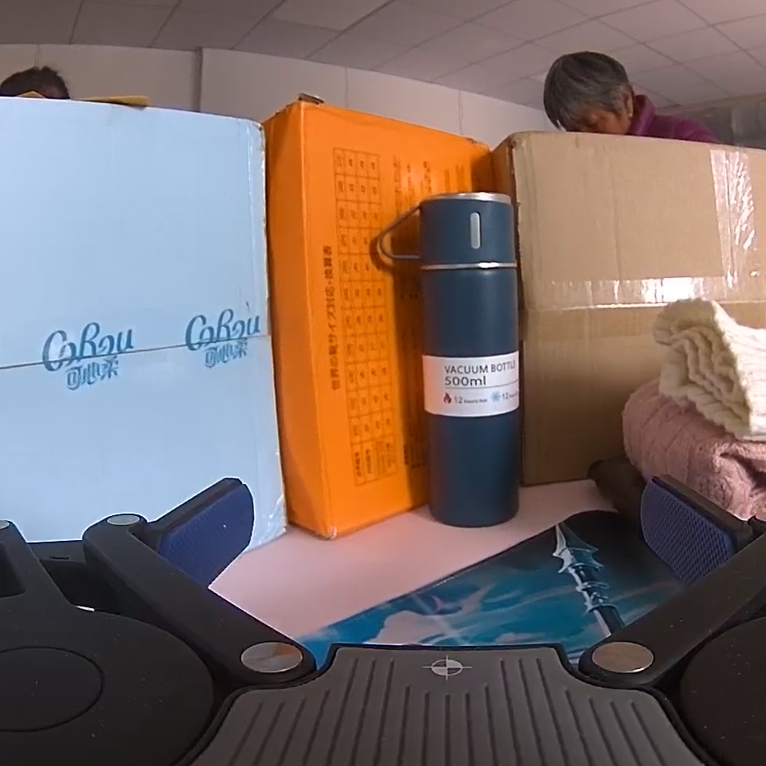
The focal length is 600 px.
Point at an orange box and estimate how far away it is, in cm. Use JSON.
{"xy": [342, 174], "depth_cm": 38.6}
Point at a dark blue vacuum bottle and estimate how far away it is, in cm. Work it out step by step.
Pixel: (467, 257)
Edges: (442, 195), (467, 526)
Size in pixels = √((467 − 442)² + (526 − 195)²) = 332 px
Physical size ≈ 22.3 cm
Depth = focal length × physical size / size in pixels = 600 × 22.3 / 332 = 40.3 cm
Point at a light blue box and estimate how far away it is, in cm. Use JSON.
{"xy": [39, 286], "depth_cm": 25.3}
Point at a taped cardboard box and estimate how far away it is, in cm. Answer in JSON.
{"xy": [627, 224], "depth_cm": 46.6}
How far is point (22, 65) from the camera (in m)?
2.864
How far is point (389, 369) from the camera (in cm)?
41.8
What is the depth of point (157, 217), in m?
0.307
